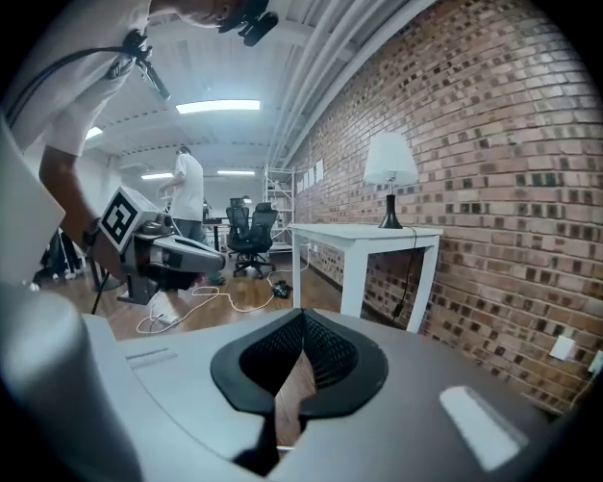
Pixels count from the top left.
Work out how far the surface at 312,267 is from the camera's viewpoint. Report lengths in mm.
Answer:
Roughly 2315 millimeters.
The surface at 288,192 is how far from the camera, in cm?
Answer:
It's 322.8 centimeters away.
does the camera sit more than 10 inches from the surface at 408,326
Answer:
Yes.
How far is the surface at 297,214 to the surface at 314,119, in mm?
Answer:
About 1760 millimeters.
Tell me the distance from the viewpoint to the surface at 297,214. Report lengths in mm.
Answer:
Its depth is about 2959 millimeters.
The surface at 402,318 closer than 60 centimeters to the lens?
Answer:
No.
